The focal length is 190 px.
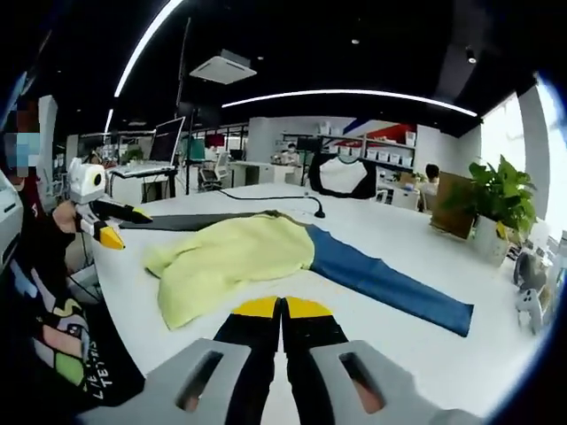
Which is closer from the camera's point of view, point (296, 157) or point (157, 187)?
point (157, 187)

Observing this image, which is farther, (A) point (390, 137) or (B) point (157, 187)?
(A) point (390, 137)

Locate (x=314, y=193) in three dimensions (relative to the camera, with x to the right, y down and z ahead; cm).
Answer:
(18.6, -10.5, 106.7)

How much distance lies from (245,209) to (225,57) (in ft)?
9.548

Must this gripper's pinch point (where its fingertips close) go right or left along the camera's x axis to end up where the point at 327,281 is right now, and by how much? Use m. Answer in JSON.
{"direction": "right", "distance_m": 0.062}

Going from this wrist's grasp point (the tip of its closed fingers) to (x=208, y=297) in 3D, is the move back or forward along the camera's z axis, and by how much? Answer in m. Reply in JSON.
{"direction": "forward", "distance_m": 0.083}

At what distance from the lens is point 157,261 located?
256 millimetres

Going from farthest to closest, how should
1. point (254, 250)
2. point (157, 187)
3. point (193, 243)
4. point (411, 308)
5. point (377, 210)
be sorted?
point (157, 187), point (377, 210), point (254, 250), point (193, 243), point (411, 308)

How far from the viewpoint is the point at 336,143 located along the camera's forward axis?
5.063 meters

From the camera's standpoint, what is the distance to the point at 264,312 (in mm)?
86

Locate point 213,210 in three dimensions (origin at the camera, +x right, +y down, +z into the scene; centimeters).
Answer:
(-22.2, -0.4, 57.7)

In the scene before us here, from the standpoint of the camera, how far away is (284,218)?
1.630 ft

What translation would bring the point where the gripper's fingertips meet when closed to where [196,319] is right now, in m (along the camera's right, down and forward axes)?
(-0.110, 0.069, 0.046)

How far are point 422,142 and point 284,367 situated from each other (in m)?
5.467

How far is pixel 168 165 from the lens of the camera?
2.394ft

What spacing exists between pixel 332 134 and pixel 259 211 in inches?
208.43

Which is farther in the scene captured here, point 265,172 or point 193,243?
point 265,172

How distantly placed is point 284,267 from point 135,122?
7.278 metres

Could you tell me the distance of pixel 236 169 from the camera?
4.242 metres

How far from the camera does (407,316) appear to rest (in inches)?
7.39

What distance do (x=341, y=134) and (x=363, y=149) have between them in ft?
2.873

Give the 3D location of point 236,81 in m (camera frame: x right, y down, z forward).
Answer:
(-0.885, -2.583, 2.958)

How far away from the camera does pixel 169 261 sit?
0.261 m

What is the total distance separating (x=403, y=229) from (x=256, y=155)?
638.7cm

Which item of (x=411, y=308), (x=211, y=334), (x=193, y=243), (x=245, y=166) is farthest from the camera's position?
(x=245, y=166)

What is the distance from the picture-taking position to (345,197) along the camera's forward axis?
1.060 meters

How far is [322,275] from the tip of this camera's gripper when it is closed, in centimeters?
18.2
